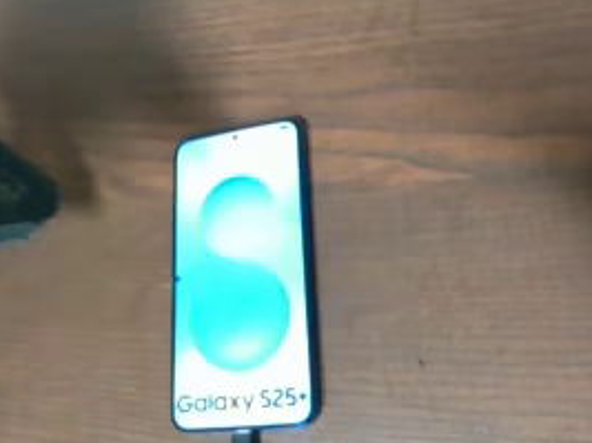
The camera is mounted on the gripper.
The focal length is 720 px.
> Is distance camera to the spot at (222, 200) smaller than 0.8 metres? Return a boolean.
true
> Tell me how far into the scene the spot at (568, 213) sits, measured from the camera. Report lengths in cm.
The spot at (568, 213) sits about 33.3 centimetres away.
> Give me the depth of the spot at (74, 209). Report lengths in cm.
Its depth is about 42.2 centimetres.
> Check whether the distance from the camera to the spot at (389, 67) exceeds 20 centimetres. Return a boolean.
true
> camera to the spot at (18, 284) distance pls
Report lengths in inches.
About 16.5 inches.
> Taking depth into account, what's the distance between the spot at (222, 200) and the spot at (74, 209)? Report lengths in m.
About 0.101 metres, straight-line.
